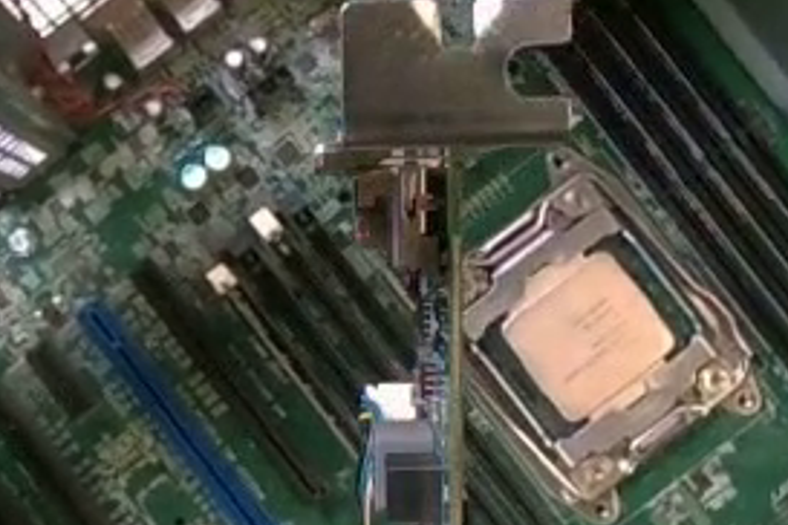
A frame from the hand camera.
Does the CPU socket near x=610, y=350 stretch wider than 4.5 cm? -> yes
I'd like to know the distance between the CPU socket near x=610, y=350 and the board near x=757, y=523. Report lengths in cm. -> 7.1 cm
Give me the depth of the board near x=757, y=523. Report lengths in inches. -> 13.6 in
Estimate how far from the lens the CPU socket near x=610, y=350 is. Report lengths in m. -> 0.342 m
